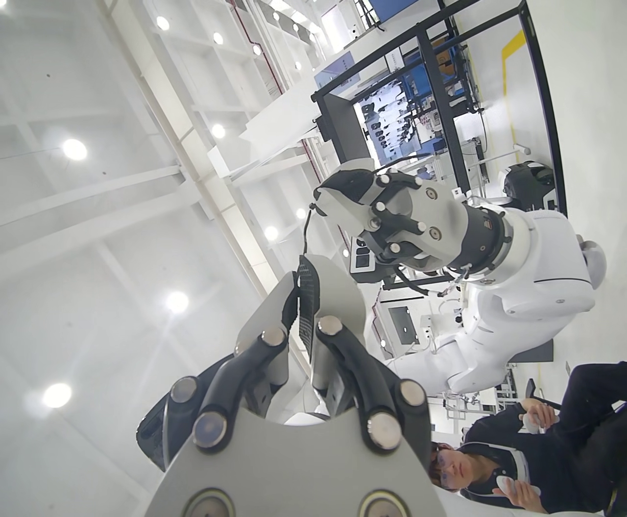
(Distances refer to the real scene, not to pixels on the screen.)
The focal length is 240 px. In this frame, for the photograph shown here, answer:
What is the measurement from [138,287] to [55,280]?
0.69m

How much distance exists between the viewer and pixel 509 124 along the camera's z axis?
6.885 ft

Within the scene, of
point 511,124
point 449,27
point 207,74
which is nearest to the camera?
point 511,124

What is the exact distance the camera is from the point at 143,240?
8.679 ft

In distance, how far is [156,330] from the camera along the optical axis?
101.33 inches

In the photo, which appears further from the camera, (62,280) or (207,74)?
(207,74)

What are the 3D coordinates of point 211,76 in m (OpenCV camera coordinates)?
(-1.428, -2.754, 3.478)

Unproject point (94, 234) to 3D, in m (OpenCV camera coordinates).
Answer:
(-2.151, -0.216, 2.348)

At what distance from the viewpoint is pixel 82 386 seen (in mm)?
2075

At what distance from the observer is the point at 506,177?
1.72 metres

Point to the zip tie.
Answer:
(306, 230)

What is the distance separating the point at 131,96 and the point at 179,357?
319.4cm

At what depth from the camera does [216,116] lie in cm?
338.7

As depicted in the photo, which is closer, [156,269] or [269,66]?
[156,269]

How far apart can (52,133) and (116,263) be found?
1474mm

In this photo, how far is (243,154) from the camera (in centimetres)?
305.6

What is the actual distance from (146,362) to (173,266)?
3.475 ft

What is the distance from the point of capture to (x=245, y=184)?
354.4cm
